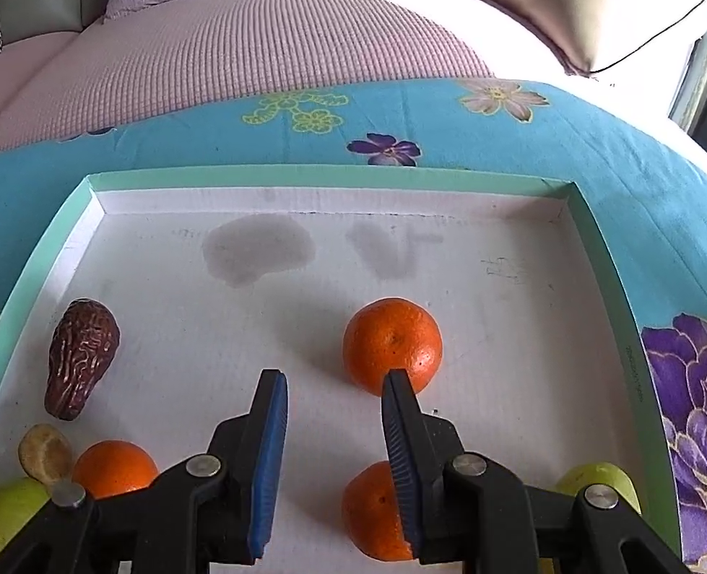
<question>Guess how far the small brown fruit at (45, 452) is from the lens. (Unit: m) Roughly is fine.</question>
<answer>0.14 m</answer>
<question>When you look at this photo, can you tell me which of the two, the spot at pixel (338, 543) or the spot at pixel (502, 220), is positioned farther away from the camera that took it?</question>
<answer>The spot at pixel (502, 220)</answer>
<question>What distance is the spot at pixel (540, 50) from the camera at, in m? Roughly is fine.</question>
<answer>0.43 m</answer>
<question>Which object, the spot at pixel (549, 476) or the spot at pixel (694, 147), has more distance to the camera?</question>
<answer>The spot at pixel (694, 147)</answer>
